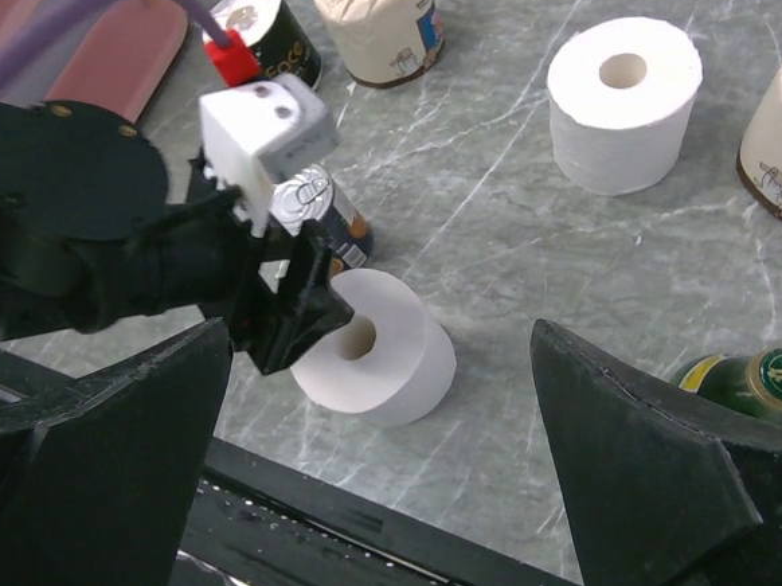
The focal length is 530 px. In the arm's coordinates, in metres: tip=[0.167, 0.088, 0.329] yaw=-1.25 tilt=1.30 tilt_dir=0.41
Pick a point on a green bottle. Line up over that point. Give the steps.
Green bottle: at (770, 385)
Where the gripper would land: (517, 439)
Error right in the image ≈ 0.135 m
Error up in the image ≈ 0.004 m
Image right, in the arm's axes = (cos(yaw), sin(yaw)) = (cos(-1.25), sin(-1.25)) = (0.315, -0.949)
Image up, in the arm's axes = (-sin(yaw), cos(yaw)) = (0.949, 0.315)
Move = error right × image right + error up × image up = 0.135 × (0.315, -0.949) + 0.004 × (0.949, 0.315) = (0.046, -0.127) m
New position = tip + move = (0.167, 0.088) + (0.046, -0.127) = (0.213, -0.039) m
Length of the move = √(0.046² + (-0.127)²) = 0.135 m
Lined up to begin with (within 0.02 m)? 0.135 ≥ 0.02, so no
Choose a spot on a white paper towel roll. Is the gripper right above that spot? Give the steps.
White paper towel roll: at (624, 81)
Where the gripper would land: (517, 439)
Error right in the image ≈ 0.120 m
Error up in the image ≈ 0.269 m
Image right, in the arm's axes = (cos(yaw), sin(yaw)) = (cos(-1.25), sin(-1.25)) = (0.315, -0.949)
Image up, in the arm's axes = (-sin(yaw), cos(yaw)) = (0.949, 0.315)
Move = error right × image right + error up × image up = 0.120 × (0.315, -0.949) + 0.269 × (0.949, 0.315) = (0.293, -0.029) m
New position = tip + move = (0.167, 0.088) + (0.293, -0.029) = (0.460, 0.059) m
Length of the move = √(0.293² + (-0.029)²) = 0.294 m
Lined up (within 0.02 m)? 0.294 ≥ 0.02, so no
